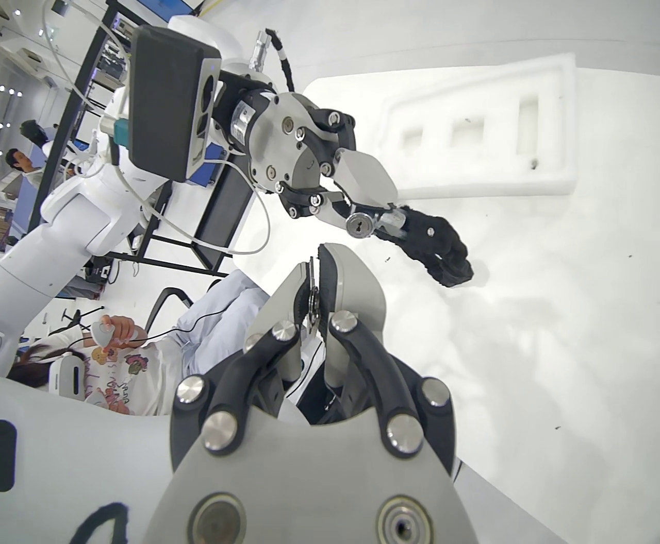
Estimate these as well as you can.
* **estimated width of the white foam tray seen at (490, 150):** 31 centimeters.
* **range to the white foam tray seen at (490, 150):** 36 centimeters.
